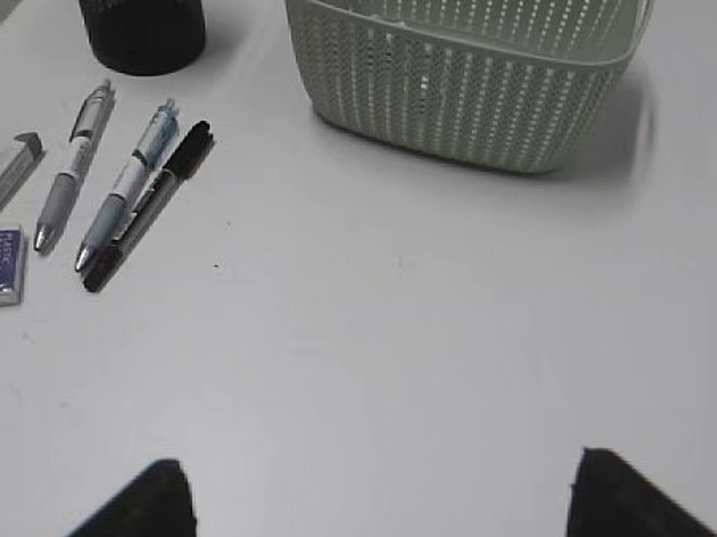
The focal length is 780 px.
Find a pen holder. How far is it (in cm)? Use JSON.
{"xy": [142, 24], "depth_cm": 49.5}
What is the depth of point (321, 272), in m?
0.43
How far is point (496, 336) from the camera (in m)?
0.42
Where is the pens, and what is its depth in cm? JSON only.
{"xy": [127, 183], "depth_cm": 45.1}
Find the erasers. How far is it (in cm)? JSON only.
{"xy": [2, 262], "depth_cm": 41.1}
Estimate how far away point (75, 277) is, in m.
0.42
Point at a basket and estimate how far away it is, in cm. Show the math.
Position in the image: (471, 70)
Edges: (304, 87), (614, 87)
Size in the image = 614 - 304 = 310 px
Physical size: about 18.3 cm
Distance from the camera = focal length * physical size / size in the image = 780 * 18.3 / 310 = 46.0 cm
